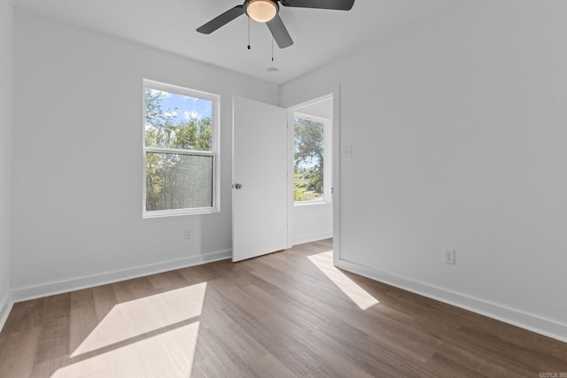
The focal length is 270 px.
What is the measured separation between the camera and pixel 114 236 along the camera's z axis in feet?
9.28

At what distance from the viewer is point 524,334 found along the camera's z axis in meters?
1.85

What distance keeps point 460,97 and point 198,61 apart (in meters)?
2.87

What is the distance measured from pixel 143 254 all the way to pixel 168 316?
1.16 m

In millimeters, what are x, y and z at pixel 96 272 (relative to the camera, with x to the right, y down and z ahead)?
(-1864, 829, 2725)

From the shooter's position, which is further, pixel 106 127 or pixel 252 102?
pixel 252 102

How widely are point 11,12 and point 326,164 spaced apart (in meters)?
4.27

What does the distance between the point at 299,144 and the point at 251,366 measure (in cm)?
366

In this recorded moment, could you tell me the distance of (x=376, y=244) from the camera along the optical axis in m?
2.89

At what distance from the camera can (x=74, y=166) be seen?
2609 millimetres

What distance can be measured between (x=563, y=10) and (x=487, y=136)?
34.6 inches

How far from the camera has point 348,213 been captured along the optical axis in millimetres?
3166

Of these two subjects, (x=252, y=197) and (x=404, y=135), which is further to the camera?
(x=252, y=197)

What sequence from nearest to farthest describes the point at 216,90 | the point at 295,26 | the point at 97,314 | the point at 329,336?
the point at 329,336
the point at 97,314
the point at 295,26
the point at 216,90

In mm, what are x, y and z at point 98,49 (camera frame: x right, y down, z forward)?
(-1834, -1390, 2719)

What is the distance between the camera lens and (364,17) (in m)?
2.45

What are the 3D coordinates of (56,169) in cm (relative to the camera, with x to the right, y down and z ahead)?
(-210, -18, 253)

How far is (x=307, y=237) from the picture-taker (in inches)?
181

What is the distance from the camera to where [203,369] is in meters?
1.49

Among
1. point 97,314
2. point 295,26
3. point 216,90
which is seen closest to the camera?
point 97,314

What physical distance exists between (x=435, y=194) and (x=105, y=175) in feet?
10.4

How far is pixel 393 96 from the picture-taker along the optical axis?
2.73m

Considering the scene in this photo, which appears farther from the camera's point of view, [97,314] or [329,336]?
[97,314]
